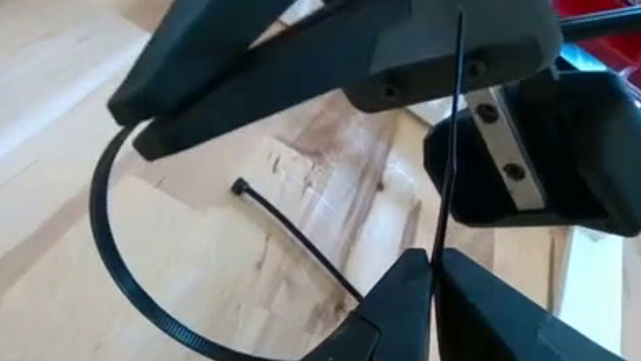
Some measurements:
point-to-point distance the surface at (412, 144)–the looped ziptie located at (144, 299) (mm):
248
deeper of the surface at (412, 144) and the surface at (116, 317):
surface at (412, 144)
the looped ziptie located at (144, 299) camera depth (mm):
235
depth of the surface at (265, 131) (mm):
348
viewer distance to the surface at (133, 4) (mm):
372
the surface at (125, 258) camera depth (mm):
244
front-most of the surface at (499, 205), the surface at (147, 113):
surface at (147, 113)
